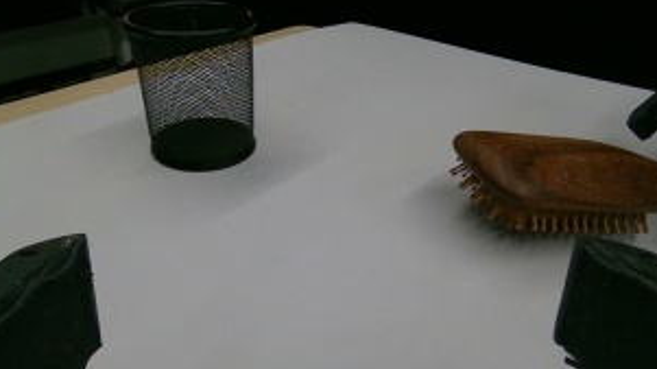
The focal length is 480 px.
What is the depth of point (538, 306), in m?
0.254
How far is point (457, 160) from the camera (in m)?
0.377
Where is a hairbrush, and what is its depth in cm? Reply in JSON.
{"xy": [566, 175], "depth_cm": 27.2}
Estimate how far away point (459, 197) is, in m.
0.336
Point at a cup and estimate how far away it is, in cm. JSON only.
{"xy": [193, 81], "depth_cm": 31.1}
